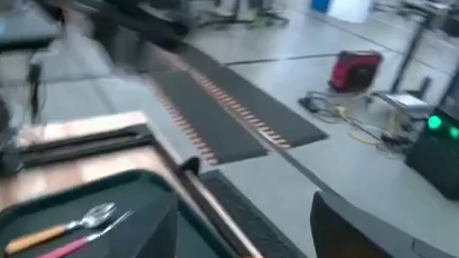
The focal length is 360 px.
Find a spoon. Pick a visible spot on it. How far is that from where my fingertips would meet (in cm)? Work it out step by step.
Where the fingertips would meet: pixel (245, 208), depth ≈ 10.9 cm
Spoon: pixel (99, 215), depth ≈ 71.5 cm
Forward = object depth - fingertip depth = 71.5 - 10.9 = 60.6 cm
Right of the fingertips ≈ -23.2 cm
Down from the fingertips ≈ 11.8 cm
Distance = √(forward² + right² + down²) = √(60.6² + (-23.2)² + 11.8²) = 66.0 cm
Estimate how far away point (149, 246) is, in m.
0.081
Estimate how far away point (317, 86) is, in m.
3.933
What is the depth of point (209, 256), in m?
0.672
